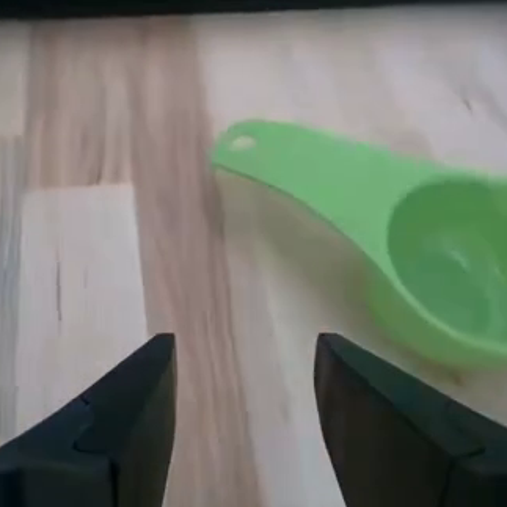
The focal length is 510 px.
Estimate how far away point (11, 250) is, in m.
0.188
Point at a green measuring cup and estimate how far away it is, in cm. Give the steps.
Location: (484, 292)
Edge pixels: (389, 334), (431, 163)
Size in the image = √((431 - 389)² + (334 - 163)²) = 176 px
Physical size ≈ 5.9 cm
Distance = focal length × physical size / size in the image = 510 × 5.9 / 176 = 17.1 cm
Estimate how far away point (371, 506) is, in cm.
7.9
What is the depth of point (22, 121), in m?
0.218
